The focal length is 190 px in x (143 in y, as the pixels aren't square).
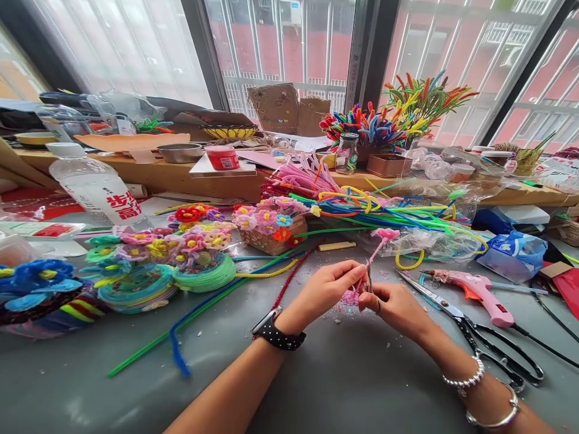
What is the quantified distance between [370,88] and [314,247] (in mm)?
968

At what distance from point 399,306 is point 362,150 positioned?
0.528 meters

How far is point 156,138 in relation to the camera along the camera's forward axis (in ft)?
2.005

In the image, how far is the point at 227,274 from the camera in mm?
339

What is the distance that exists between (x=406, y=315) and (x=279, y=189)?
0.366 m

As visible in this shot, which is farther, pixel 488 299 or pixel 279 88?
pixel 279 88

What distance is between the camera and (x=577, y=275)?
0.802ft

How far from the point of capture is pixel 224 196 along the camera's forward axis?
679mm

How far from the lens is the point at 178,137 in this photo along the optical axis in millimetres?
654

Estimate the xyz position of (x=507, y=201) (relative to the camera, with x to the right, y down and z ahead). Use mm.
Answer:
(635, -60, 407)

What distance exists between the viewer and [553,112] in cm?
63.0

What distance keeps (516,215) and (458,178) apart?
21.7 centimetres

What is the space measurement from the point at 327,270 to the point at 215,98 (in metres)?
1.180

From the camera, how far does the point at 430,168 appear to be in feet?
1.396

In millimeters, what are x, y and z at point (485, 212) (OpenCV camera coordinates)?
(587, -18, 439)

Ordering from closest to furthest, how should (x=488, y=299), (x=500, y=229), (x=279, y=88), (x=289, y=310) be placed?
(x=289, y=310)
(x=488, y=299)
(x=500, y=229)
(x=279, y=88)

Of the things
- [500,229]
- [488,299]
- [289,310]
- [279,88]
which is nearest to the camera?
[289,310]

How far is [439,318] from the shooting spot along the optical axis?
242mm

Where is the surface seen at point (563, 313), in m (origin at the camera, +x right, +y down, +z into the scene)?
(0.454, 0.220, 0.210)

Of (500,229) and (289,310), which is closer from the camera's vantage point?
(289,310)

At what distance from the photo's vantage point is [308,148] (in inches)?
29.51

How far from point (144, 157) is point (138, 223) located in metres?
0.271
